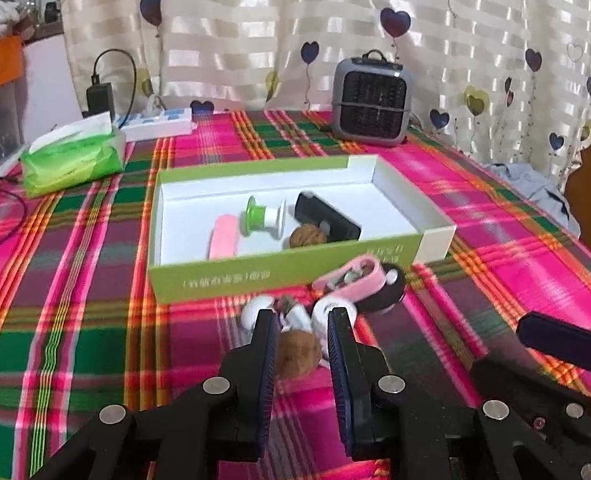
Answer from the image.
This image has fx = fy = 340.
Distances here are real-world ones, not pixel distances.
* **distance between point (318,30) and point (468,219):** 436 mm.
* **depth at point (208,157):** 438 mm.
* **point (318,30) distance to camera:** 540 mm.
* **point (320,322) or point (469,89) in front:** Point (320,322).
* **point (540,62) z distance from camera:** 656 mm.
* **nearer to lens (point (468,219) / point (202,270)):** Point (202,270).
